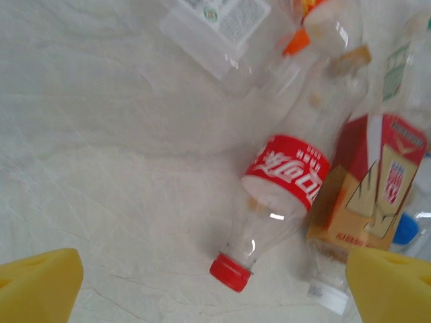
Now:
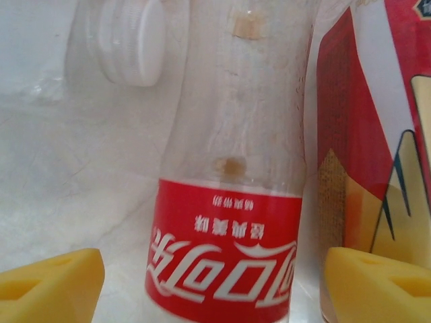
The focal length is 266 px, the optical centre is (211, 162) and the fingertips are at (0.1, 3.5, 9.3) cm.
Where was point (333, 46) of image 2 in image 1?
[353, 127]
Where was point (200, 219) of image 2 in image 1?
[299, 151]
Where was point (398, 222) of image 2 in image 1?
[363, 191]
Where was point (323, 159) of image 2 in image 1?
[334, 167]
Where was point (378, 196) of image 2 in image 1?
[358, 180]
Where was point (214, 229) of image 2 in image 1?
[304, 157]
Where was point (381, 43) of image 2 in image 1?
[376, 130]
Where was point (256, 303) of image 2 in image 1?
[307, 195]
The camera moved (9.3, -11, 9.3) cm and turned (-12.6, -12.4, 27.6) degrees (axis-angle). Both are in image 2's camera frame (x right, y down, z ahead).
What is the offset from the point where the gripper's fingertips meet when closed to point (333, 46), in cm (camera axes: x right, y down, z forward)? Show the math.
In image 1: (353, 127)
Lens distortion: small
Without the rotation = (353, 127) rotated by (12.6, 12.4, -27.6) degrees = (395, -40)
Disparity in y = -40 - 46 = -86 px
Pixels from centre = -40 - 162 = -202 px
Depth = (focal length * move down - pixels from centre * move ahead) / disparity = (266 * (-11) - (-202) * 9.3) / (-86) = (-2926 - (-1878.6)) / (-86) = -1047.4 / (-86) = 12.2 cm
Right of the camera = (x - centre x) * depth / focal length = (333 - 211) * 12.2 / 266 = 5.6 cm
Down from the camera = (y - centre y) * depth / focal length = (46 - 162) * 12.2 / 266 = -5.3 cm
Offset = (right, down, depth) - fingertips = (5.6, -5.3, 12.2) - (0.1, 3.5, 9.3) = (5.5, -8.8, 2.9) cm
Between the fingers? no
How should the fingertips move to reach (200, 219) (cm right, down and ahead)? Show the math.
In image 1: (299, 151)
Lens distortion: small
Without the rotation = (299, 151) rotated by (12.6, 12.4, -27.6) degrees = (340, 27)
Disparity in y = 27 - 219 = -192 px
Pixels from centre = 27 - 162 = -135 px
Depth = (focal length * move down - pixels from centre * move ahead) / disparity = (266 * (-11) - (-135) * 9.3) / (-192) = (-2926 - (-1255.5)) / (-192) = -1670.5 / (-192) = 8.7 cm
Right of the camera = (x - centre x) * depth / focal length = (200 - 211) * 8.7 / 266 = -0.4 cm
Down from the camera = (y - centre y) * depth / focal length = (219 - 162) * 8.7 / 266 = 1.9 cm
Offset = (right, down, depth) - fingertips = (-0.4, 1.9, 8.7) - (0.1, 3.5, 9.3) = (-0.5, -1.6, -0.6) cm
Between the fingers? maybe
